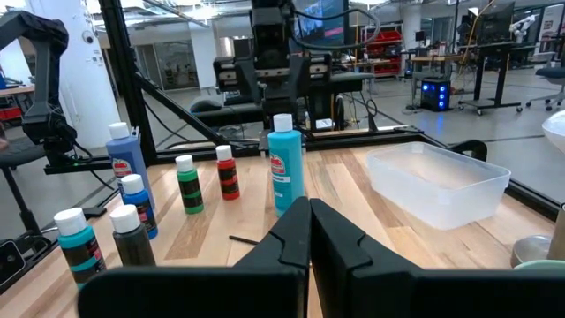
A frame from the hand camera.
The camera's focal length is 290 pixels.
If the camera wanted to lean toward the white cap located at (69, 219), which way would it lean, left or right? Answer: left
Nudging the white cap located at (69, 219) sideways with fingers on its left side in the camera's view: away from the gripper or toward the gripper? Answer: toward the gripper
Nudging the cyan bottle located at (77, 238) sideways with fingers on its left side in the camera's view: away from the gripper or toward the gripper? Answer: toward the gripper
